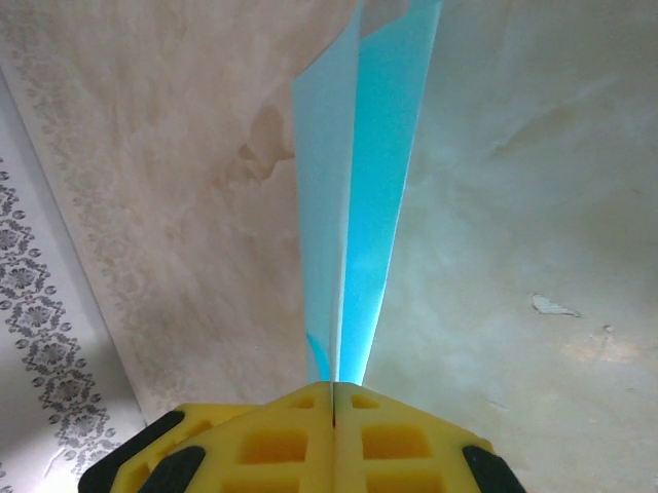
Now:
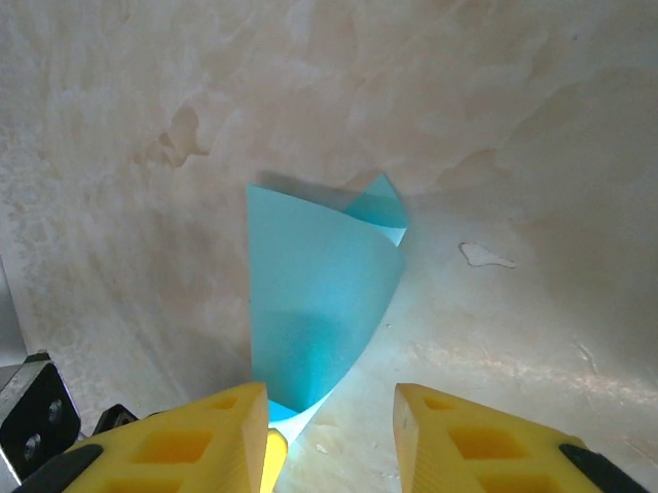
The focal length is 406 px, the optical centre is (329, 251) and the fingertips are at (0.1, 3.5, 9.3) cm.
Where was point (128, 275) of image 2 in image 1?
[224, 311]
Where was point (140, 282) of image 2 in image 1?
[239, 317]
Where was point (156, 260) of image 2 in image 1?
[254, 289]
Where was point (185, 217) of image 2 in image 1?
[280, 233]
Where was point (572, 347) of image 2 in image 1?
out of view
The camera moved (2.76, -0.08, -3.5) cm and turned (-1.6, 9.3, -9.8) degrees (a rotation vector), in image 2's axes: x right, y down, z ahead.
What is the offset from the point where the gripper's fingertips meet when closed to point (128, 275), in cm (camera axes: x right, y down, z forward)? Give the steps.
In image 1: (224, 311)
Lens distortion: small, but the shift is too small to rely on once the turn is undone
Depth by eye ≈ 29.0 cm
Right of the camera ≈ -14.5 cm
Down from the camera ≈ 1.8 cm
From the fingertips = (right, down, depth) - fingertips = (-14.5, 1.8, 29.0) - (0.1, 3.5, 9.3) = (-14.6, -1.7, 19.7) cm
Is that point where the fingertips would close? no
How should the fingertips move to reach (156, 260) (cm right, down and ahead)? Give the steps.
In image 1: (254, 289)
Lens distortion: small
Without the rotation = (254, 289) rotated by (1.6, -9.3, 9.8) degrees = (179, 259)
Shift in x = 179 - 156 = 23 px
Pixels from centre = 179 - 329 = -150 px
Depth = (focal length × move right - pixels from centre × move ahead) / shift = (406 × 2.76 - (-150) × (-3.5)) / 23 = (1120.56 - 525) / 23 = 595.56 / 23 = 25.9 cm
Right of the camera = (x - centre x) × depth / focal length = (156 - 329) × 25.9 / 406 = -11.0 cm
Down from the camera = (y - centre y) × depth / focal length = (260 - 251) × 25.9 / 406 = 0.6 cm
From the fingertips = (right, down, depth) - fingertips = (-11.0, 0.6, 25.9) - (0.1, 3.5, 9.3) = (-11.1, -2.9, 16.6) cm
Is that point where the fingertips would close? no
